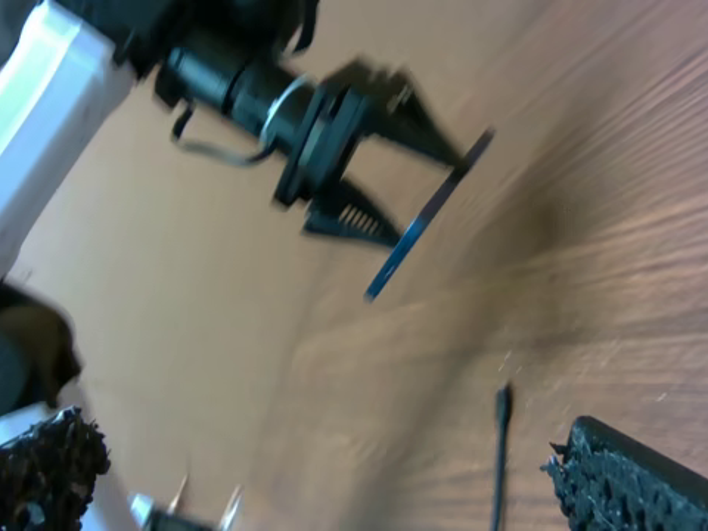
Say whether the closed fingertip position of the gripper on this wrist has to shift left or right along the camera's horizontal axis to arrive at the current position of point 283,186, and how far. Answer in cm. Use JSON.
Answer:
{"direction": "left", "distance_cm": 4.3}

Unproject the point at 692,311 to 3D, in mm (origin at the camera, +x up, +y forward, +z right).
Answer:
(-23, 241, 167)

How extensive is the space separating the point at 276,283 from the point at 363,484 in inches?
23.74

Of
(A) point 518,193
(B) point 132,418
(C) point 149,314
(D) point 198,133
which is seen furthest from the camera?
(D) point 198,133

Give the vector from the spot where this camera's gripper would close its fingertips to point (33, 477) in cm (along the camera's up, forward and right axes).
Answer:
(0.1, -2.3, -4.6)

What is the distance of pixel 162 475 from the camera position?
33.54 inches

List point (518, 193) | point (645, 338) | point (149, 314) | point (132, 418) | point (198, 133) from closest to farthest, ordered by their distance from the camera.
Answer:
point (645, 338)
point (518, 193)
point (132, 418)
point (149, 314)
point (198, 133)

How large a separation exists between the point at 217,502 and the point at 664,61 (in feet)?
3.035

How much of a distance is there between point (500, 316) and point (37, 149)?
34.6cm

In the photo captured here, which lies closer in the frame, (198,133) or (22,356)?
(22,356)

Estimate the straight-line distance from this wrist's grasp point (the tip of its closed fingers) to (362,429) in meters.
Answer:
0.469

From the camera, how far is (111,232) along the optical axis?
0.917 meters

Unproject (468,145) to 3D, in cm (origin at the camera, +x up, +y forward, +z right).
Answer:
(15.2, 60.9, 14.4)

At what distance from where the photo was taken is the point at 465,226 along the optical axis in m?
0.517

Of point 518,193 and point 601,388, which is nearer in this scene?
point 601,388

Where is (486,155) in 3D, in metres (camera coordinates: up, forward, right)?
(0.124, 0.546, 0.149)

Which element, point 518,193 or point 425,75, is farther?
point 425,75

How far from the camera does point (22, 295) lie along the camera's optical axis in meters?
0.340

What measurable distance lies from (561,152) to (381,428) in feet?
1.027

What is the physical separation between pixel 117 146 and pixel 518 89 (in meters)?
0.801

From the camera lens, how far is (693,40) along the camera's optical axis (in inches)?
12.69

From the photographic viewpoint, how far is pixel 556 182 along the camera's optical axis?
0.396 meters

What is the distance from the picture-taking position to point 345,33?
28.98 inches

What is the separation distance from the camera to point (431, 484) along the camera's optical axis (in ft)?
1.228

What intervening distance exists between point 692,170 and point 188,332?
33.66 inches

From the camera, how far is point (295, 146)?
0.971 ft

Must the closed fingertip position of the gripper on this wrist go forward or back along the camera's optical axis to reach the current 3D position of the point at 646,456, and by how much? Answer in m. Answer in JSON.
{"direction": "back", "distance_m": 0.019}
